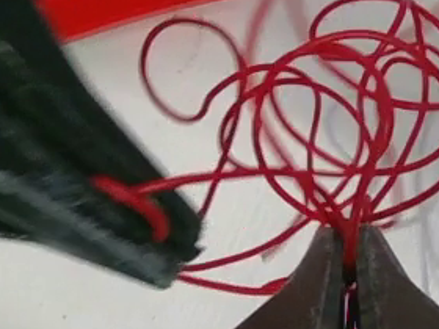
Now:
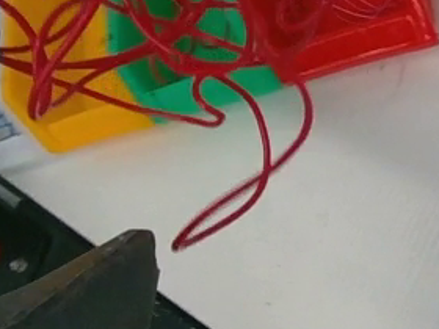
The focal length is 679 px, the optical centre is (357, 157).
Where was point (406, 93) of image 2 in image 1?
[208, 52]
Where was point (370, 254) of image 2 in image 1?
hidden
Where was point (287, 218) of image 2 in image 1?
hidden
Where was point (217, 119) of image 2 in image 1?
out of view
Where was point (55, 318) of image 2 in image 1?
on the gripper
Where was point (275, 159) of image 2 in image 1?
hidden
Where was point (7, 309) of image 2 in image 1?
on the gripper
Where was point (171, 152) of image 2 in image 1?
out of view
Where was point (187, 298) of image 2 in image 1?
out of view
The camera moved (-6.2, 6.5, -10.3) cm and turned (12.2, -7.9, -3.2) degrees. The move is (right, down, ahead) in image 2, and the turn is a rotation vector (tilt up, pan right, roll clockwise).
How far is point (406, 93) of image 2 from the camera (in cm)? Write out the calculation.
Match in image 1: (208, 52)
Lens distortion: small
With the camera's turn undone = (208, 52) rotated by (-12.2, 7.9, 3.2) degrees = (307, 193)
Disparity in y = 193 - 93 = 100 px
Pixels from centre = 193 - 157 = 36 px
Depth = (focal length * move down - pixels from centre * move ahead) / disparity = (679 * 6.5 - 36 * (-10.3)) / 100 = (4413.5 - (-370.8)) / 100 = 4784.3 / 100 = 47.8 cm
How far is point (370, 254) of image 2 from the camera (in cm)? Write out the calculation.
Match in image 1: hidden, so can't triangulate
Estimated depth ~ 46.5 cm
